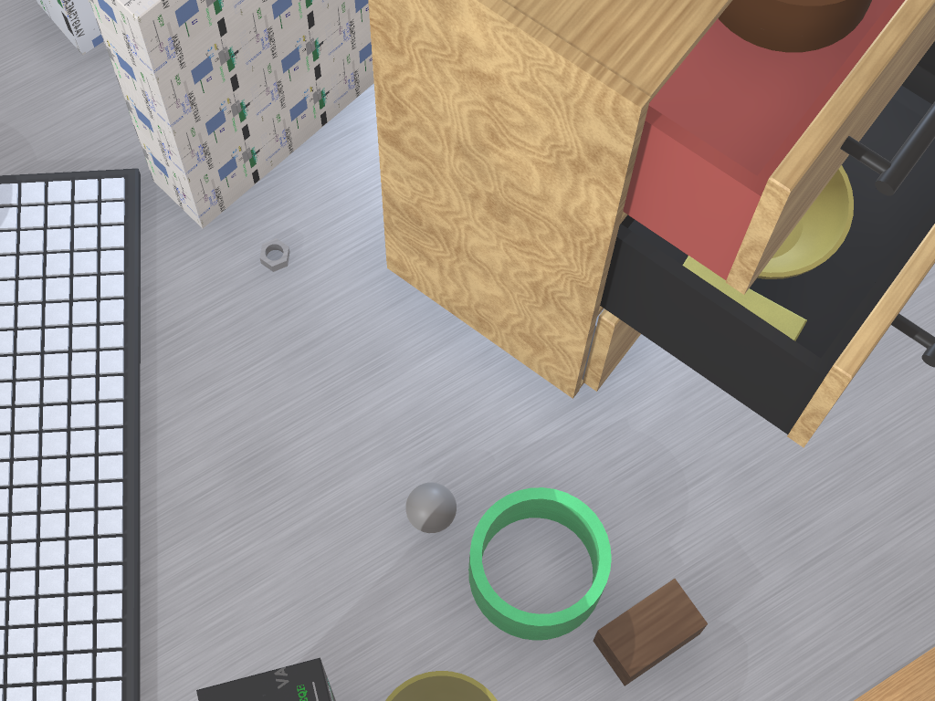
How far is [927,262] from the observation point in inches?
35.70

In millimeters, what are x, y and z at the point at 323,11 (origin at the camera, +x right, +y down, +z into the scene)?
(-95, -225, 1102)

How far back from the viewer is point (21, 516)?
3.630ft

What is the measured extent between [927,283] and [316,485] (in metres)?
0.461

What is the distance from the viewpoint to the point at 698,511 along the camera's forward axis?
3.719 ft

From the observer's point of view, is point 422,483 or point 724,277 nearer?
point 724,277

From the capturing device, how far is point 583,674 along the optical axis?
1.093 metres

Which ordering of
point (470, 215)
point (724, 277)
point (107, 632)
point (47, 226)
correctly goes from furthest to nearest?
point (47, 226) → point (107, 632) → point (470, 215) → point (724, 277)

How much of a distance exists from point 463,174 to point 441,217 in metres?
0.080

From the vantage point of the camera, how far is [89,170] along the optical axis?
1.217 metres

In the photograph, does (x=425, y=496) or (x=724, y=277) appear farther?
(x=425, y=496)

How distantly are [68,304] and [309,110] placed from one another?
0.718 ft

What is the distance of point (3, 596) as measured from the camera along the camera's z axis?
1.088 metres

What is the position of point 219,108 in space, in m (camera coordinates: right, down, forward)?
(-0.162, -0.159, 1.088)

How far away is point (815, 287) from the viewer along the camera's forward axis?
103.5cm

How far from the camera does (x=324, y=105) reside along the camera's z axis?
1.207 meters

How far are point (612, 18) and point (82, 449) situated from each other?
0.520 meters
